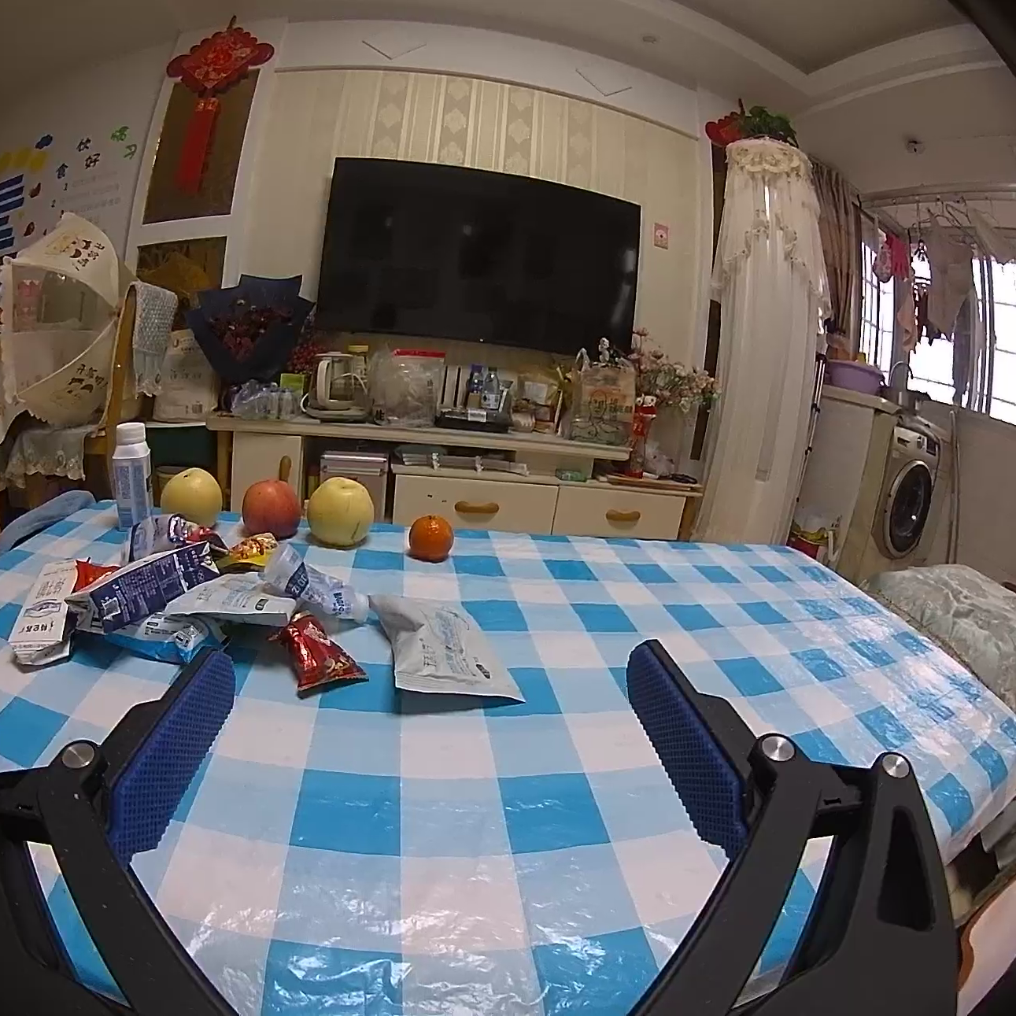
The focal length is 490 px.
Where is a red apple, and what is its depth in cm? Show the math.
Pixel: (272, 509)
Endpoints: (241, 509), (301, 509)
Size in pixels = 301 - 241 = 60 px
Actual size ≈ 7.3 cm
Distance from the camera = focal length * actual size / size in pixels = 490 * 7.3 / 60 = 59.6 cm
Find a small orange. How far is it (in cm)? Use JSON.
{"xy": [430, 534], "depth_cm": 55.0}
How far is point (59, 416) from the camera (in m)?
1.20
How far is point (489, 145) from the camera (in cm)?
153.4
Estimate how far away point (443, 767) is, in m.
0.26
